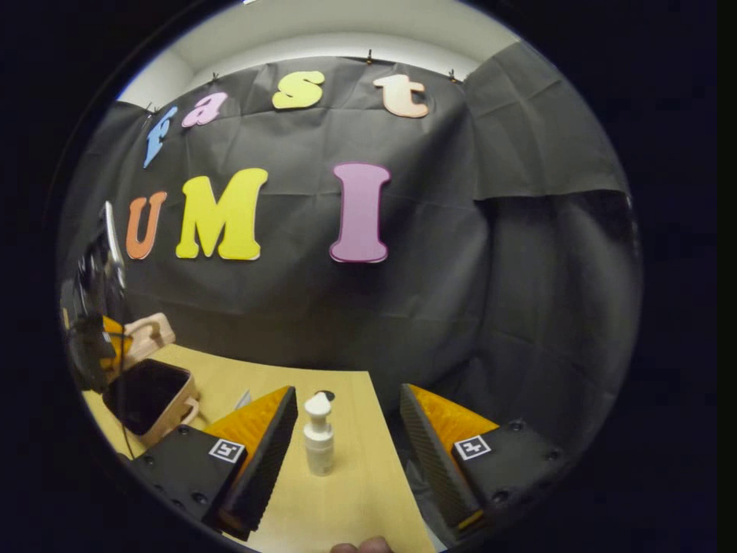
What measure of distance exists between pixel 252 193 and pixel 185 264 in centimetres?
36.7

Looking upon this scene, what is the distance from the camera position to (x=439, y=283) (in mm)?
825

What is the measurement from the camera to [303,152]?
2.357ft

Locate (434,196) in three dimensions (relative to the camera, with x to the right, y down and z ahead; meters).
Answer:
(0.224, -0.309, 0.797)

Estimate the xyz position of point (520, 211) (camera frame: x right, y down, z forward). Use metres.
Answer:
(0.505, -0.254, 0.707)

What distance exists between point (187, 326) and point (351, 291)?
620mm

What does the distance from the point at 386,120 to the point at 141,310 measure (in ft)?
4.02

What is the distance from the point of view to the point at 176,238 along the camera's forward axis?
0.70 m

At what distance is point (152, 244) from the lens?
681 mm

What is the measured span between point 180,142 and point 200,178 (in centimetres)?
27.3

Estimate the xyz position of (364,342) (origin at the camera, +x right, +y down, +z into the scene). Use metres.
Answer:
(-0.011, 0.243, 0.806)

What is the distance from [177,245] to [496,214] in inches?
44.93

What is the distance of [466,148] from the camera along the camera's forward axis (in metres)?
0.81

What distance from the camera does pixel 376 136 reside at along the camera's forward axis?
73.6 cm

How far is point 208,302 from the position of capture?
0.73 m

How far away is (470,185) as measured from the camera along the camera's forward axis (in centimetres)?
82.0

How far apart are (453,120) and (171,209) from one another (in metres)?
1.12

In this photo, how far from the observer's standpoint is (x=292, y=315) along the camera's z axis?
2.518 feet
